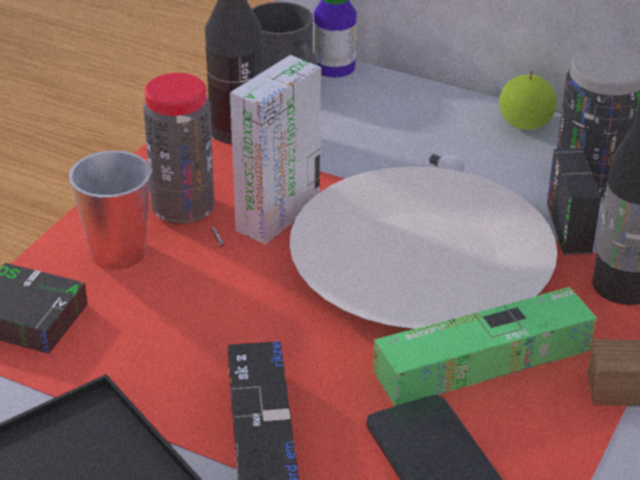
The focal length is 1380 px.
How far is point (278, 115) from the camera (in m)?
1.291
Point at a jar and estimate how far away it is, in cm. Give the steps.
Pixel: (179, 148)
Endpoints: (174, 73), (184, 223)
Apparent span = √((184 - 174)² + (223 - 73)²) = 150 px
Actual span ≈ 15.1 cm
Depth = focal length · actual span / apparent span = 1380 · 15.1 / 150 = 138.9 cm
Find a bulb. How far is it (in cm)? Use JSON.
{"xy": [447, 162], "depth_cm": 144.2}
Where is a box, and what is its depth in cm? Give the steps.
Pixel: (276, 147)
Endpoints: (275, 64), (275, 236)
Apparent span = 236 - 64 = 172 px
Actual span ≈ 17.1 cm
Depth = focal length · actual span / apparent span = 1380 · 17.1 / 172 = 137.2 cm
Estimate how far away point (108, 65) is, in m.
3.115
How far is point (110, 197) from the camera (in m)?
1.264
